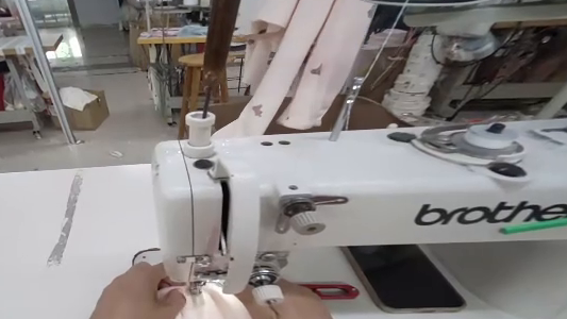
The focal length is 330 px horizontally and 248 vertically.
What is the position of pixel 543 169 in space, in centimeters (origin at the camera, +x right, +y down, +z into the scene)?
(12.5, 1.0, 23.1)

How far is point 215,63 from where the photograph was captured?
159 mm

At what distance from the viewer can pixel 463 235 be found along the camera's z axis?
23.2cm

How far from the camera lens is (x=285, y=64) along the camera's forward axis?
2.907 feet

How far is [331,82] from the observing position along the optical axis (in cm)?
94.5

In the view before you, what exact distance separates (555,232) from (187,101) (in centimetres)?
185.3

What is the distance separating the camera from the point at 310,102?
36.93 inches

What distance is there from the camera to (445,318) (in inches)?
13.73

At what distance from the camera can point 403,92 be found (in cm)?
272.7

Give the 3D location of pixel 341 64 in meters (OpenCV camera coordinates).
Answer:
(0.113, -0.294, 0.924)

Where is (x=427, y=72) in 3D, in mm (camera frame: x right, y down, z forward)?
(837, -721, 2715)

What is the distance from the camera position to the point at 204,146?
19.1 cm

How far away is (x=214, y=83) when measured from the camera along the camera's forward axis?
0.16 metres
